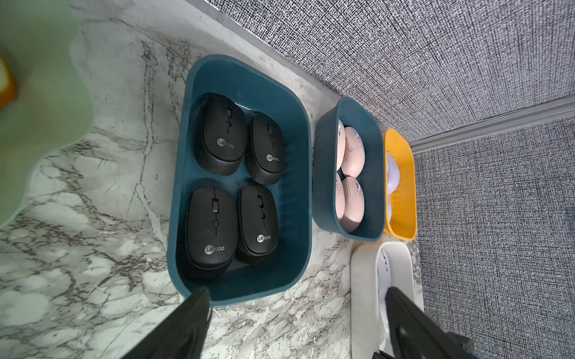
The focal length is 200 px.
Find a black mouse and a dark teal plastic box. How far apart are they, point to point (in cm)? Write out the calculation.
Black mouse: at (222, 132), depth: about 24.5 cm
Dark teal plastic box: at (220, 75), depth: about 23.8 cm
Offset in the image plane: about 6.2 cm
Depth offset = 24.5 - 23.8 = 0.7 cm
Total distance = sqrt(offset in the image plane^2 + depth offset^2) = sqrt(6.2^2 + 0.7^2) = 6.2 cm
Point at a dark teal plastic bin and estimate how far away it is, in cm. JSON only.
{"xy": [348, 111], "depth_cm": 39.1}
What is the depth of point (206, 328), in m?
0.094
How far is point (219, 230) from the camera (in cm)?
22.3
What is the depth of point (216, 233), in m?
0.219
